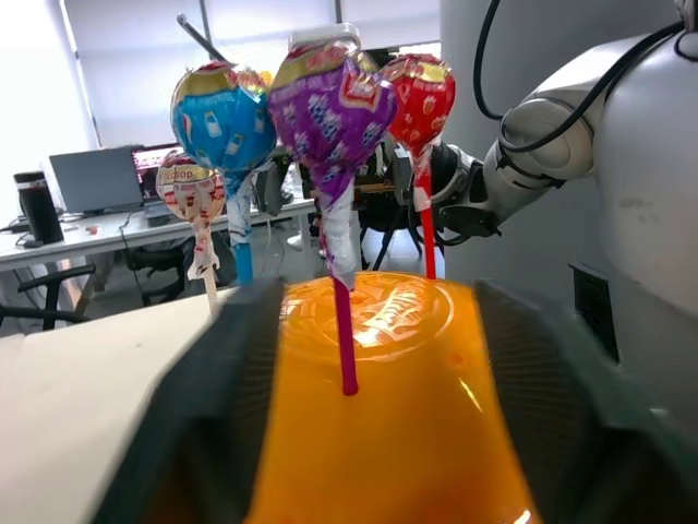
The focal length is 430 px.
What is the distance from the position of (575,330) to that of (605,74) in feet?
1.00

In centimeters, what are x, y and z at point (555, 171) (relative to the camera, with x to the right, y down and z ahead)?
(17.3, -7.5, 35.4)

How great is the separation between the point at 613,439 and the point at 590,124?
319mm

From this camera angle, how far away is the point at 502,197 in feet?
1.37

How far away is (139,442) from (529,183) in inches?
15.44

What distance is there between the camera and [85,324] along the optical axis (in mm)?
704

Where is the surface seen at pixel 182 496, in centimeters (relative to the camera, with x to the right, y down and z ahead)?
(-2.3, 3.3, 6.0)

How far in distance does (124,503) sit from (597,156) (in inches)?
14.31

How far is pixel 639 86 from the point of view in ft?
0.96

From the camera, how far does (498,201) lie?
425 millimetres

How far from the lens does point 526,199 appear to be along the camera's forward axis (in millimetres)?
410

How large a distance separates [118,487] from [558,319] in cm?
7.4

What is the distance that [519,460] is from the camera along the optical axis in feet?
0.27

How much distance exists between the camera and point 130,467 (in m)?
0.06

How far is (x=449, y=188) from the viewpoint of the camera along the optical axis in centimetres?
43.2

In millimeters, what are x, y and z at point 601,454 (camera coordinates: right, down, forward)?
(42, 32, 70)

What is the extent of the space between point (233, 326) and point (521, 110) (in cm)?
33.9

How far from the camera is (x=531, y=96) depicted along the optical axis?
339 millimetres
